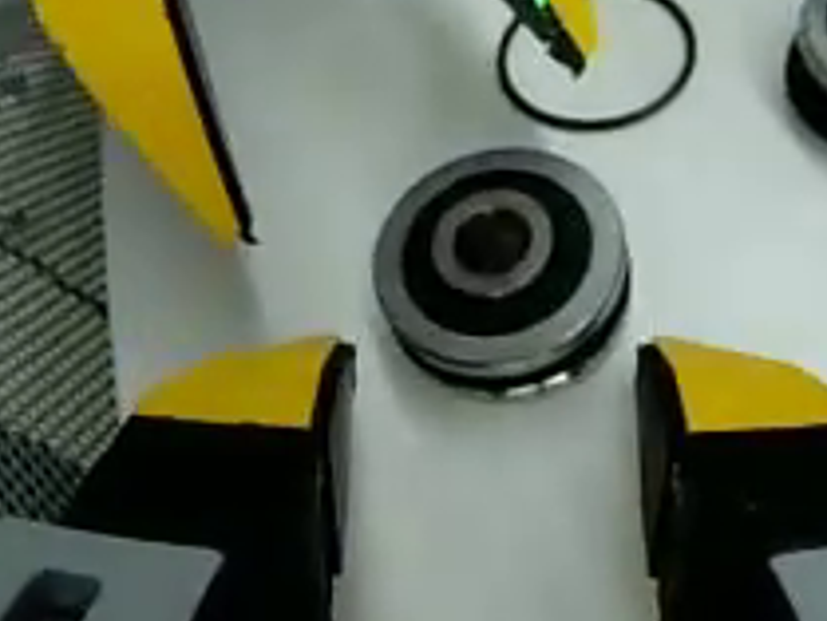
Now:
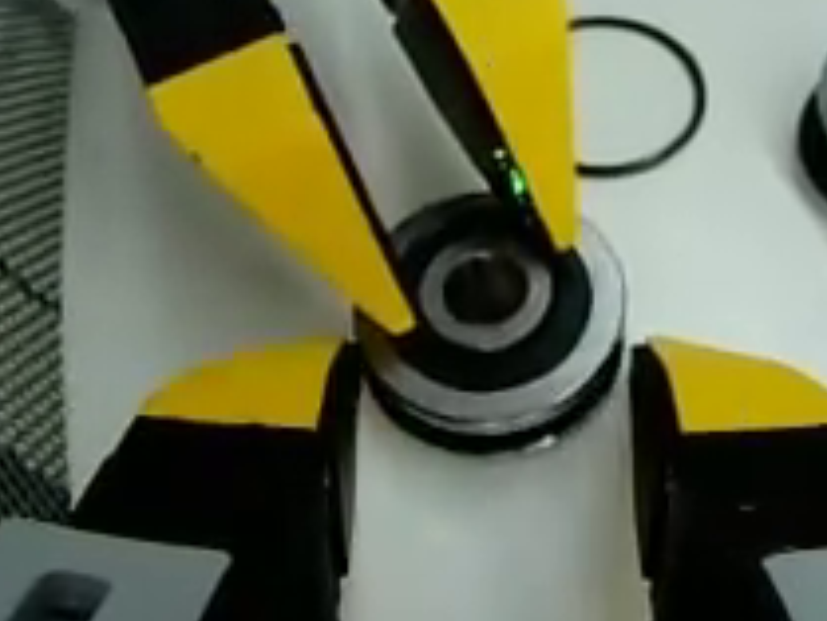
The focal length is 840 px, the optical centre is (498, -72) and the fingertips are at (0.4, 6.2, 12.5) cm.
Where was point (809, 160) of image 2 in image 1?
[795, 94]
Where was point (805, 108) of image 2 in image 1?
[789, 46]
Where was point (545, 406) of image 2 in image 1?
[554, 345]
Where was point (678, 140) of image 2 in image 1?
[671, 89]
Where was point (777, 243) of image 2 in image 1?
[768, 178]
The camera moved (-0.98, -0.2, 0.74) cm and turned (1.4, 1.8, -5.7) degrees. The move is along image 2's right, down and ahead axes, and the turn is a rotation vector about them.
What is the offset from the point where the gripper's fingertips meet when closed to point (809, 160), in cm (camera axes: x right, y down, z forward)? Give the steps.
Same point in image 1: (795, 94)
Lens distortion: too large to triangulate
Depth by eye ≈ 14.5 cm
Right of the camera ≈ 5.8 cm
Down from the camera ≈ 4.3 cm
Offset = (right, down, depth) − fingertips = (5.8, 4.3, 14.5) − (0.4, 6.2, 12.5) = (5.4, -1.9, 2.0) cm
Between the fingers? no
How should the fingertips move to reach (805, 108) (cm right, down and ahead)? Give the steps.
Same point in image 1: (789, 46)
Lens distortion: too large to triangulate
Depth by eye ≈ 15.5 cm
Right of the camera ≈ 6.0 cm
Down from the camera ≈ 3.5 cm
Offset = (right, down, depth) − fingertips = (6.0, 3.5, 15.5) − (0.4, 6.2, 12.5) = (5.6, -2.7, 3.0) cm
Between the fingers? no
